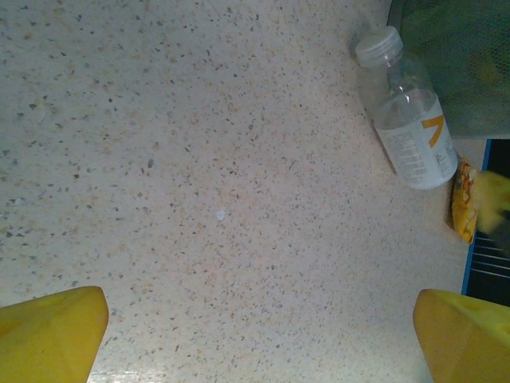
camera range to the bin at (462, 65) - 31.5 cm.
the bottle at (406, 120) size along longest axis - 18.3 cm.
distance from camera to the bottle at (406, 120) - 31.2 cm.
